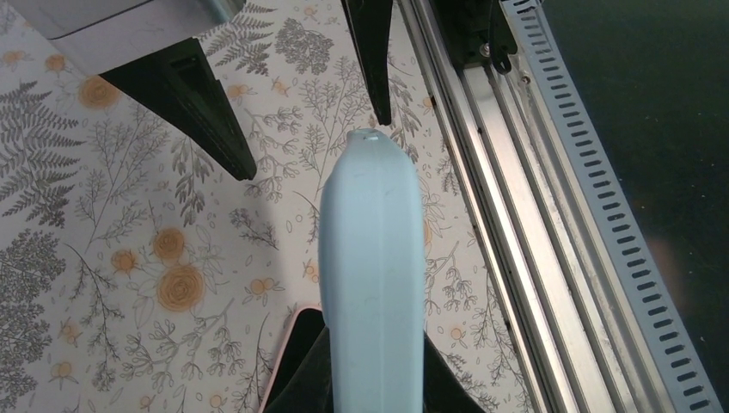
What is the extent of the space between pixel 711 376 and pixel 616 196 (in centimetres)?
16.7

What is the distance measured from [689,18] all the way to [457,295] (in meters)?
0.41

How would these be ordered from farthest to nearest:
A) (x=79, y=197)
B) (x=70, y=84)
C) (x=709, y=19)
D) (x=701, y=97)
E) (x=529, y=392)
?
(x=709, y=19), (x=701, y=97), (x=70, y=84), (x=79, y=197), (x=529, y=392)

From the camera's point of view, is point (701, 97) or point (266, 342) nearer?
point (266, 342)

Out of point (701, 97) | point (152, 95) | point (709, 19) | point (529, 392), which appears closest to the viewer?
point (152, 95)

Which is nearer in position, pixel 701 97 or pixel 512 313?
pixel 512 313

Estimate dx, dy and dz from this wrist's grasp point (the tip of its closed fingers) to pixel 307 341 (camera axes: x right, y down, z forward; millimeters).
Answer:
(-49, 74, 203)

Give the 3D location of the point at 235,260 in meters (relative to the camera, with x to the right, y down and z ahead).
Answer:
(-0.114, 0.048, 0.324)

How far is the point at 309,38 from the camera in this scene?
0.39m

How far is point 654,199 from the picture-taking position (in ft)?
1.16

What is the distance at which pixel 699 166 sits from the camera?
0.36 m

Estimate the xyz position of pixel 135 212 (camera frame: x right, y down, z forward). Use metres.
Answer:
(-0.207, 0.006, 0.331)

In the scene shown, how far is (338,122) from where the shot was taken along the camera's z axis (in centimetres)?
36.5

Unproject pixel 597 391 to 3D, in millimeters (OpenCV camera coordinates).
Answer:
(193, 155, 307)

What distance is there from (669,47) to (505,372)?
389 mm

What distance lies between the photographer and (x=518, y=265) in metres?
0.33

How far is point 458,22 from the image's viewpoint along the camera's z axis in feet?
1.27

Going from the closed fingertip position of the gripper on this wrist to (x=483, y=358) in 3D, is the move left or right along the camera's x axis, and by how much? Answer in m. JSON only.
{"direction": "right", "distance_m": 0.097}

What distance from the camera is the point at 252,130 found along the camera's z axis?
0.36 metres

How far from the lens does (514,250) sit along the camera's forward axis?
0.34 meters

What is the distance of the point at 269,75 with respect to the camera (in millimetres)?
375

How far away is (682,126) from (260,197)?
16.84 inches

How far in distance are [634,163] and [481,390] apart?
0.864 feet

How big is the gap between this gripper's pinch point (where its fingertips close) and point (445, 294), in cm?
24.4

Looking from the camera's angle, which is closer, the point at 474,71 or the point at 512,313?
the point at 512,313

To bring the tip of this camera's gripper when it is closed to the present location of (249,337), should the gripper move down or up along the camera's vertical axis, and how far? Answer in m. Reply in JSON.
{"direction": "down", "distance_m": 0.075}

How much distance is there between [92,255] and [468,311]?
1.083 ft
